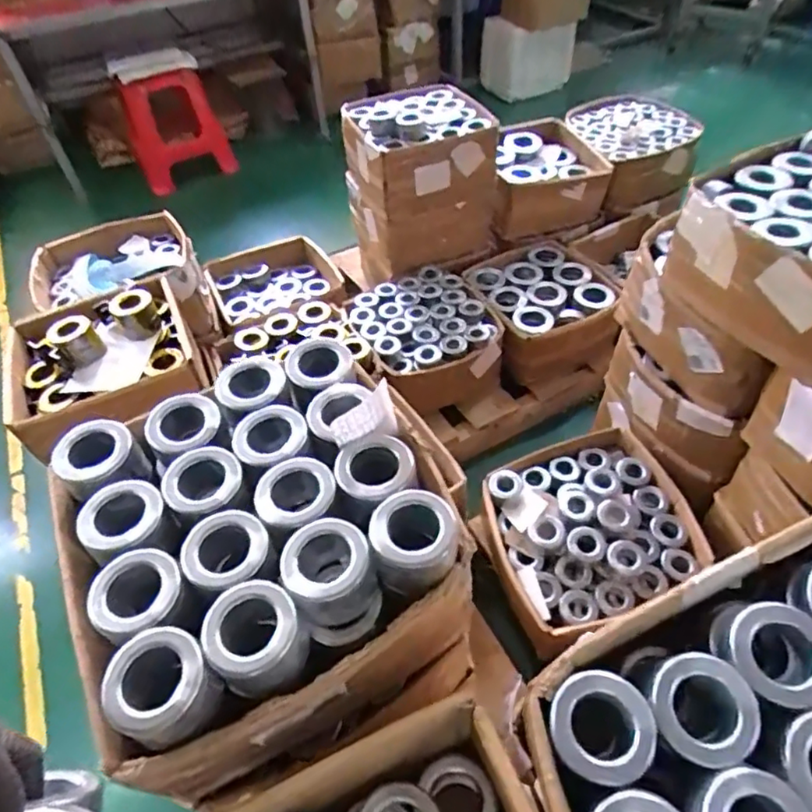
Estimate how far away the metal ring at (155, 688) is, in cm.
42.5
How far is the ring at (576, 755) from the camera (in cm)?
41.0
